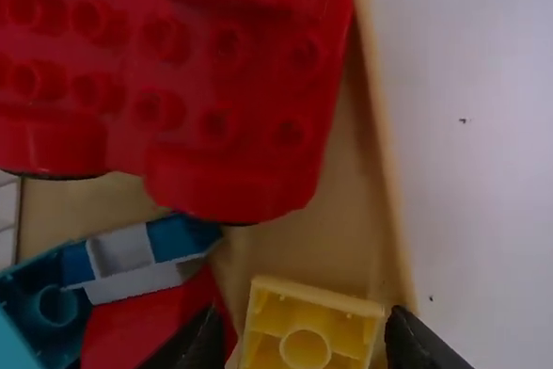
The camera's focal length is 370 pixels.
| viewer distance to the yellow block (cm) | 9.6 |
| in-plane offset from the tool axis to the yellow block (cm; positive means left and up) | -0.1, -0.7 |
